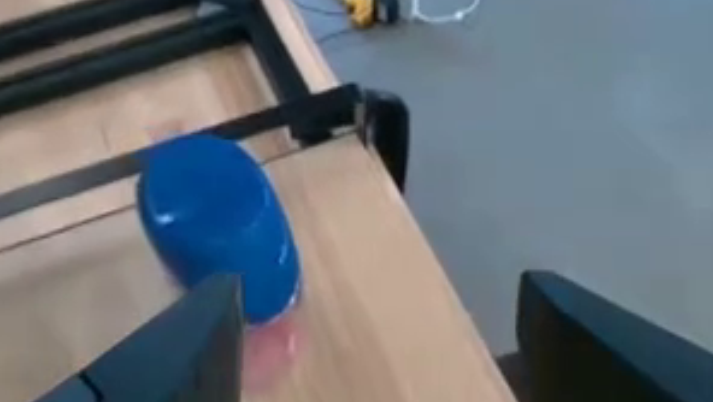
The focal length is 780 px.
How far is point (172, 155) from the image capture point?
0.240m

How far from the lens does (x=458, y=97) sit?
66.03 inches

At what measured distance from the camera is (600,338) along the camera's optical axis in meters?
0.084

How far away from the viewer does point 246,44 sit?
1.932ft

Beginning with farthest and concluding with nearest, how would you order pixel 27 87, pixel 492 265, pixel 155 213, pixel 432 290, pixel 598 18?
pixel 598 18, pixel 492 265, pixel 27 87, pixel 432 290, pixel 155 213

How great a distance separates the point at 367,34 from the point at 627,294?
0.795 metres

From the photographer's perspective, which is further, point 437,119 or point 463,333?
point 437,119

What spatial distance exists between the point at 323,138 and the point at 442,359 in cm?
12.1

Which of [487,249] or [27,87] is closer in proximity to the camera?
[27,87]

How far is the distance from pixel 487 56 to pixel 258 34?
4.071ft

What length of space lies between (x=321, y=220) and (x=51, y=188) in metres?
0.111

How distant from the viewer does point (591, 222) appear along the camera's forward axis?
1.510 metres

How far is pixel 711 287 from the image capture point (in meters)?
1.437

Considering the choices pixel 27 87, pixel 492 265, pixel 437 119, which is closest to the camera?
pixel 27 87

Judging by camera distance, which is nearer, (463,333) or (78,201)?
(463,333)

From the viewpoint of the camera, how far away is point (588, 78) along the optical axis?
170.8 centimetres

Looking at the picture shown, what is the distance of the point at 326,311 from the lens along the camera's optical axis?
31.2 cm

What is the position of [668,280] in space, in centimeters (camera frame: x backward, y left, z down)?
(-144.5, -56.3, 14.2)

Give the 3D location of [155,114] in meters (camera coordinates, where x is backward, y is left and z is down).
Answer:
(-0.553, 0.145, -0.063)

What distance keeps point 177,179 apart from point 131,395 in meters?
0.171

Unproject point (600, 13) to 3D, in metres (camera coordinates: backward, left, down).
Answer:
(-1.814, -0.564, -0.437)

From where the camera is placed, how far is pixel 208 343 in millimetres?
82

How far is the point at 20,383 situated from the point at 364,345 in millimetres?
132
